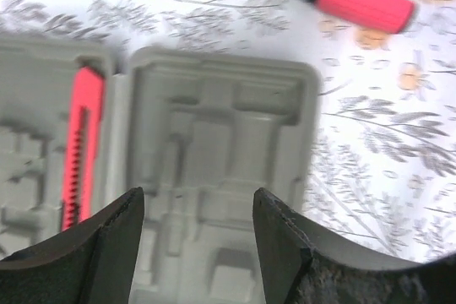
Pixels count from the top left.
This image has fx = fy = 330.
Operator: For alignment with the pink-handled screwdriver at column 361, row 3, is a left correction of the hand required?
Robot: no
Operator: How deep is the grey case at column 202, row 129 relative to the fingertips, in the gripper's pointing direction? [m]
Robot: Still 0.07 meters.
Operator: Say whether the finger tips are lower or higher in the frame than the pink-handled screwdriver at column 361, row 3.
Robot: In the frame, the finger tips appear lower than the pink-handled screwdriver at column 361, row 3.
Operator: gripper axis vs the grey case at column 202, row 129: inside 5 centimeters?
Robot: yes
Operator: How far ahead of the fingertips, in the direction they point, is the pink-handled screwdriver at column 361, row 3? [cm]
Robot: Something like 11 centimeters.
